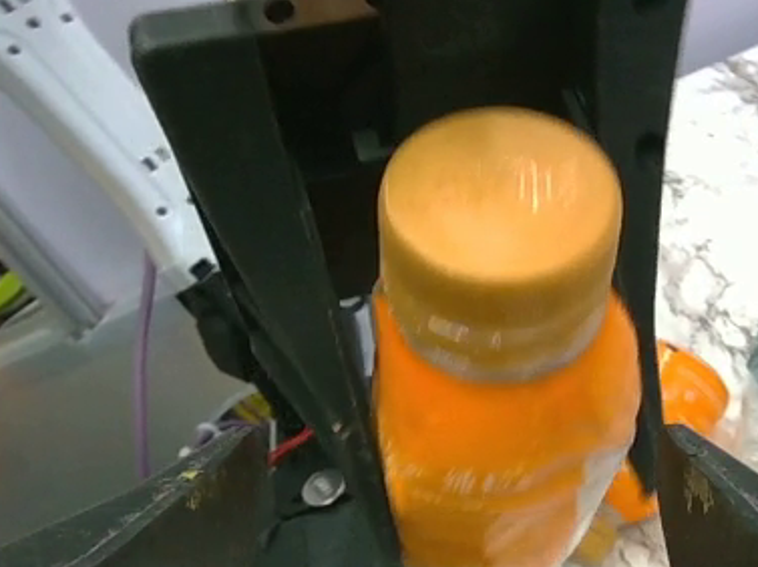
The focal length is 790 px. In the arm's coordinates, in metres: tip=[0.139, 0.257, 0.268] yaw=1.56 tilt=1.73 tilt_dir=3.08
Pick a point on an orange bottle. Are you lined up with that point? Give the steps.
Orange bottle: at (509, 376)
Where the gripper would land if lowered vertically: (457, 444)
Gap right in the image: about 0.015 m
Gap up in the image: about -0.001 m
Image right, in the arm's axes = (cos(yaw), sin(yaw)) = (cos(1.56), sin(1.56)) = (0.011, 1.000)
Image up, in the arm's axes = (-sin(yaw), cos(yaw)) = (-1.000, 0.011)
Move = gap right * image right + gap up * image up = 0.015 * (0.011, 1.000) + (-0.001) * (-1.000, 0.011) = (0.001, 0.015) m
New position = tip + move = (0.139, 0.257) + (0.001, 0.015) = (0.140, 0.272) m
Distance to move = sqrt(0.001^2 + 0.015^2) = 0.015 m
Lined up (within 0.02 m)? 0.015 < 0.02, so yes
